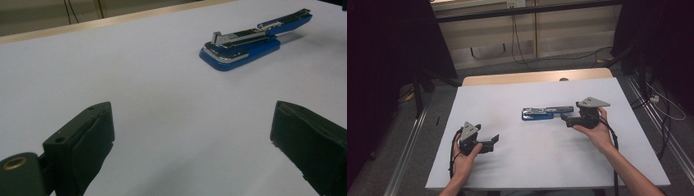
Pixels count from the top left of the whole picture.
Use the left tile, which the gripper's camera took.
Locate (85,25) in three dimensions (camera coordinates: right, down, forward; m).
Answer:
(-0.197, -0.164, 0.395)

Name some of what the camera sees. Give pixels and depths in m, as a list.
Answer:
- stapler (250,45): 0.265 m

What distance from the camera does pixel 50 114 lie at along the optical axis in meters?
0.184

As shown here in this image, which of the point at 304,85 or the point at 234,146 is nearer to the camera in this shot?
the point at 234,146

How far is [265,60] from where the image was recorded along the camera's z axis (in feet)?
0.862

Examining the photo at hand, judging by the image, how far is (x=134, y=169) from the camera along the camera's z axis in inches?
5.70

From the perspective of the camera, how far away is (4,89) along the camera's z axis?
20.9 centimetres

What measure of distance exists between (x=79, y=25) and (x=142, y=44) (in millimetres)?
202

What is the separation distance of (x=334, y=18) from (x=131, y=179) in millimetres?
514

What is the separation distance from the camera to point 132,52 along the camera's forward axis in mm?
273

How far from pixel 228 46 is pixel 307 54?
14.3 cm

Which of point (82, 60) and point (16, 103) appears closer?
point (16, 103)

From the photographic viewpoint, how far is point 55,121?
177mm

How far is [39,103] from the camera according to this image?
194 mm

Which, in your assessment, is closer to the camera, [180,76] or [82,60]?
[180,76]

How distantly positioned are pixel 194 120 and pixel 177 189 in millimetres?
69

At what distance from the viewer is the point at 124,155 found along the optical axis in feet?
0.503

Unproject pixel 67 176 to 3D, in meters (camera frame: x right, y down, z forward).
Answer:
(-0.036, 0.026, 0.059)
